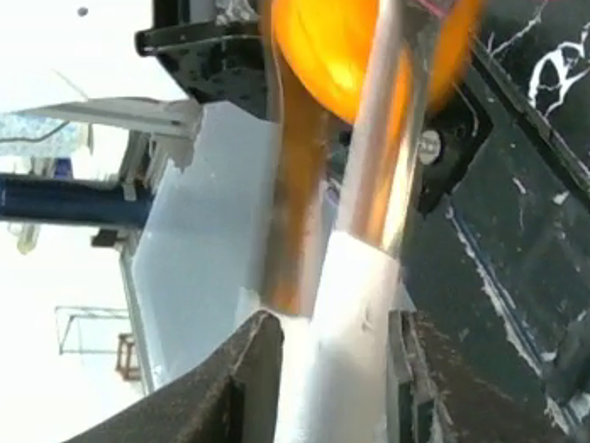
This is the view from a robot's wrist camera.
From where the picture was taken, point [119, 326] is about 268 cm away.
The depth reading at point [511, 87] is 36 cm.
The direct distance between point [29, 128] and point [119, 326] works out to 189 cm.
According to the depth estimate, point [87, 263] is 281 cm from the camera.
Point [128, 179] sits 91 cm from the camera.
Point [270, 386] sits 13 cm from the camera.
